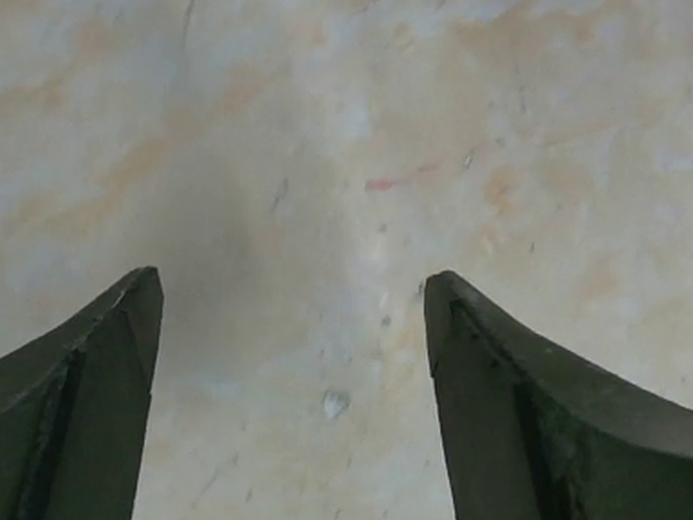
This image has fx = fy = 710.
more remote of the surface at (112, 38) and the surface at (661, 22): the surface at (661, 22)
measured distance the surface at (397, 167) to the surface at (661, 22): 110 millimeters
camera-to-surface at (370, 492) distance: 224 millimeters
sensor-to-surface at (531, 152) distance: 230 millimeters
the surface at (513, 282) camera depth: 233 millimeters
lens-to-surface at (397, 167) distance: 215 millimeters
